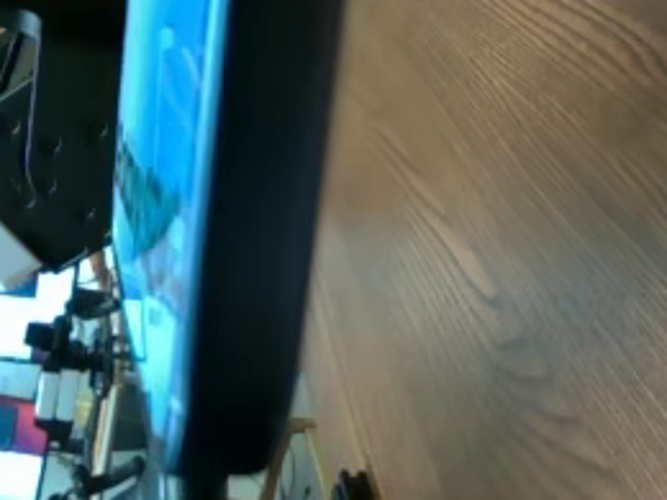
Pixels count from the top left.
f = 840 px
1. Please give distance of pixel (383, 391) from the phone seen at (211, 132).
58.4cm
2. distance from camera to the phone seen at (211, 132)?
4.8cm
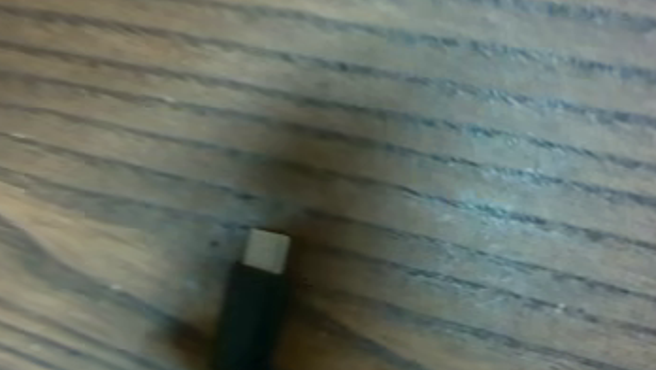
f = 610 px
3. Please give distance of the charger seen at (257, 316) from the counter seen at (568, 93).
7.1cm
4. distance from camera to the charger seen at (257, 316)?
11.7cm
